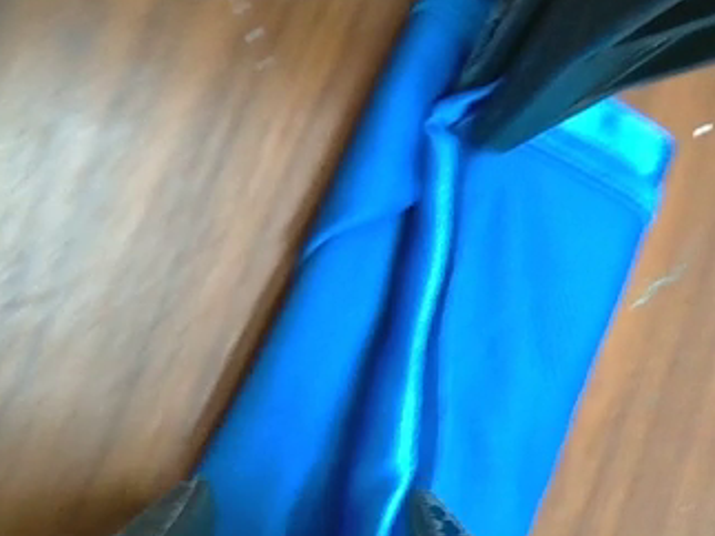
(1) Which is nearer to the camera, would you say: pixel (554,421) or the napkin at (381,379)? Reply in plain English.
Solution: Of pixel (554,421) and the napkin at (381,379), the lower depth value goes to the napkin at (381,379).
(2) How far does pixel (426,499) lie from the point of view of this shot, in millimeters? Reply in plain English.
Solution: From the lens, pixel (426,499) is about 133 mm away.
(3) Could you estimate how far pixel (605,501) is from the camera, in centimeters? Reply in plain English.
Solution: In this image, the depth of pixel (605,501) is roughly 26.4 cm.
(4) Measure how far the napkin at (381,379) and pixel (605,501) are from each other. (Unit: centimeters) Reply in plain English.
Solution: The 3D distance between the napkin at (381,379) and pixel (605,501) comes to 12.6 cm.
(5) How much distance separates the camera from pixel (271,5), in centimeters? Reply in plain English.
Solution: The range from the camera to pixel (271,5) is 16.9 cm.
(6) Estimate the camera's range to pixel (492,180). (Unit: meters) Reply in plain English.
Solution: From the lens, pixel (492,180) is about 0.203 m away.
